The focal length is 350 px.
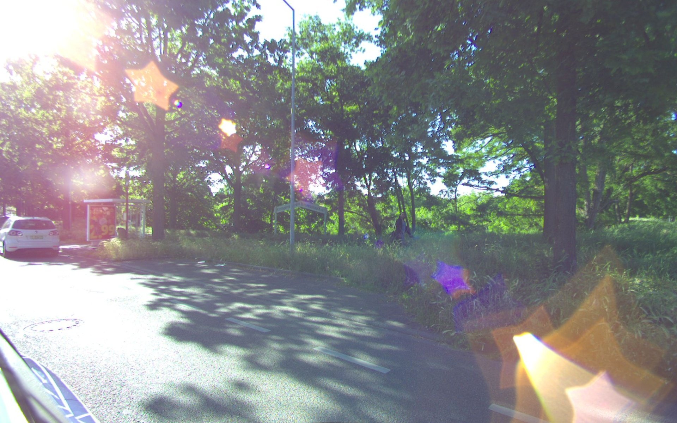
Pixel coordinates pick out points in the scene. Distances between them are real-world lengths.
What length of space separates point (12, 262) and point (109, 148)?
14.5 m

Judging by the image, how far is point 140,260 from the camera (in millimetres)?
12541

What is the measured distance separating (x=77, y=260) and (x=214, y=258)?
5.84 meters

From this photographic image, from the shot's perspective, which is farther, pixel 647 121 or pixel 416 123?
pixel 647 121

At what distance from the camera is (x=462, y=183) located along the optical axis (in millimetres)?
23836

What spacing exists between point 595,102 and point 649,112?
8.00ft

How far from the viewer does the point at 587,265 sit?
5.12 meters

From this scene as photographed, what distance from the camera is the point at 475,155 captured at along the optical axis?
2531 centimetres

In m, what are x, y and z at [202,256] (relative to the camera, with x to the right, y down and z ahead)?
(-4.76, 1.63, 12.77)

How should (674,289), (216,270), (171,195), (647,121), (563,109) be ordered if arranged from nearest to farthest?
(674,289)
(563,109)
(647,121)
(216,270)
(171,195)

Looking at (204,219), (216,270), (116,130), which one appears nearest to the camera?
(216,270)

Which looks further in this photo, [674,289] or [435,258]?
[435,258]

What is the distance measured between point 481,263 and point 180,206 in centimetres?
3443

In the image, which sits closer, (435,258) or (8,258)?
(435,258)

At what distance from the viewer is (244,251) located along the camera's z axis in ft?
39.7

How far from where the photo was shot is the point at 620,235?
11.5m

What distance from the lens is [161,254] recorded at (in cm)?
1305

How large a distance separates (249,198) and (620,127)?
2446 cm

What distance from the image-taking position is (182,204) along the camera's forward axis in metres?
33.5

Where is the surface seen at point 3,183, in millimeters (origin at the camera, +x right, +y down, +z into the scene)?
(-31721, -2495, 33840)

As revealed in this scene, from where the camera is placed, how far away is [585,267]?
5.26 m

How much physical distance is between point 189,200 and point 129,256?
24.1 meters

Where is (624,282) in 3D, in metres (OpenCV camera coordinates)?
(4.14, 1.00, 4.99)
